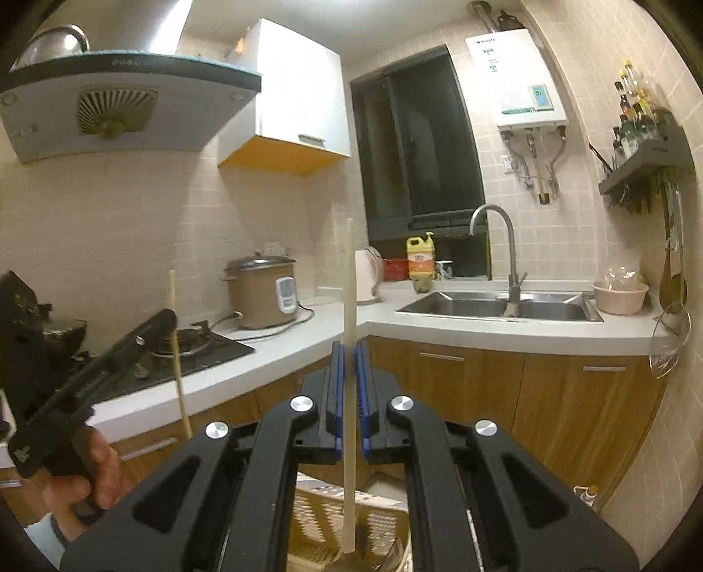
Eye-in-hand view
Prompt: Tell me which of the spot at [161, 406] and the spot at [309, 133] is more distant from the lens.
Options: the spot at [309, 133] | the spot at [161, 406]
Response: the spot at [309, 133]

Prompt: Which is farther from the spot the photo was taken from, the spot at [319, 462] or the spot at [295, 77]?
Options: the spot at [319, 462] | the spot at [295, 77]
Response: the spot at [295, 77]

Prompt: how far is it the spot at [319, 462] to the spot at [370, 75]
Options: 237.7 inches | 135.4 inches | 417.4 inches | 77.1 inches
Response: 77.1 inches

